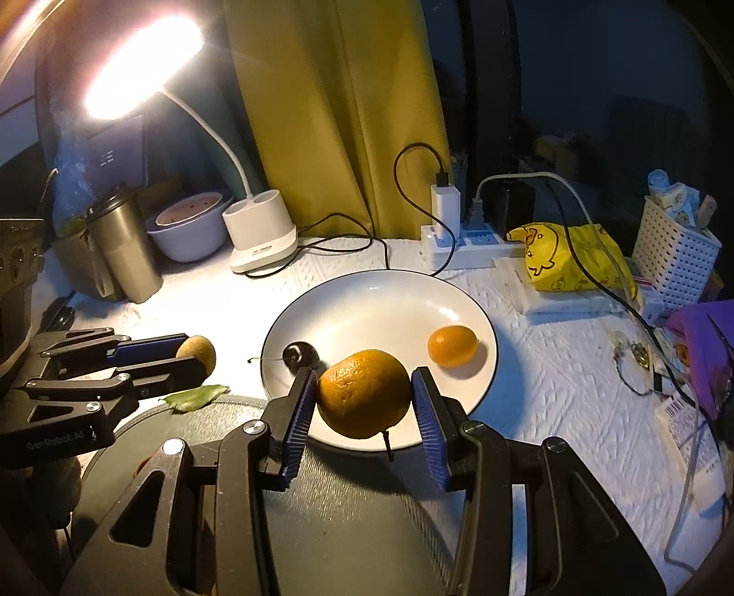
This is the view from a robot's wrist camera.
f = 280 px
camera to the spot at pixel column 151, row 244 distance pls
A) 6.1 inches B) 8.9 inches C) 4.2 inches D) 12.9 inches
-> D
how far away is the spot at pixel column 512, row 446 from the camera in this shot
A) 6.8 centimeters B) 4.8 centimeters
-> A
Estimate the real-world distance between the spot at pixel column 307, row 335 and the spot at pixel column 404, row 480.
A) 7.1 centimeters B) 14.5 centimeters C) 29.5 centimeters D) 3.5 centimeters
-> B
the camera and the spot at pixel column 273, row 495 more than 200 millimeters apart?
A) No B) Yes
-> A
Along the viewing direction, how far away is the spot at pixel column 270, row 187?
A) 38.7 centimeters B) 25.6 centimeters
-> A
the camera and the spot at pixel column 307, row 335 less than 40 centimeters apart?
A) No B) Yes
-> B
